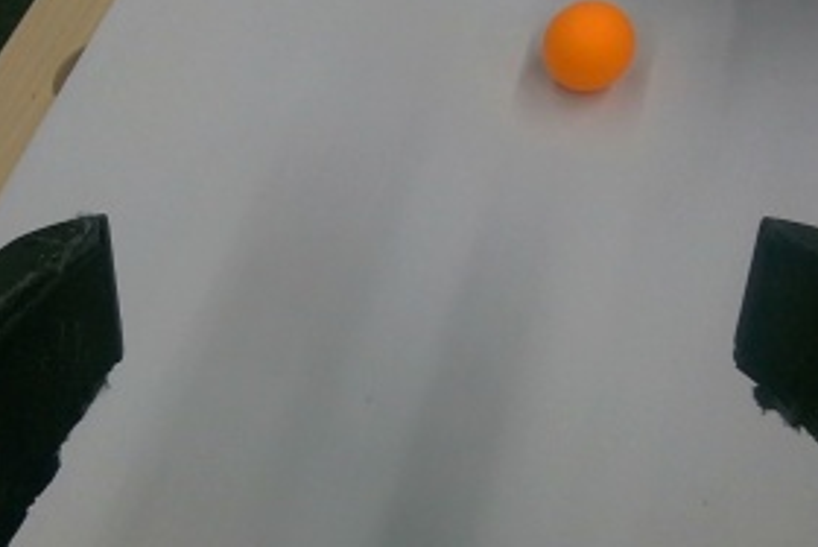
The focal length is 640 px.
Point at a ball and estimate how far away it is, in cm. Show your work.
Pixel: (591, 45)
Edges: (541, 46), (635, 46)
Span in the image = 635 − 541 = 94 px
Real span ≈ 4.0 cm
Depth = focal length × real span ÷ span in the image = 640 × 4.0 ÷ 94 = 27.2 cm
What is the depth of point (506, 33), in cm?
33.0
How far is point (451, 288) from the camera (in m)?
0.28
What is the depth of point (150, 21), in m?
0.40
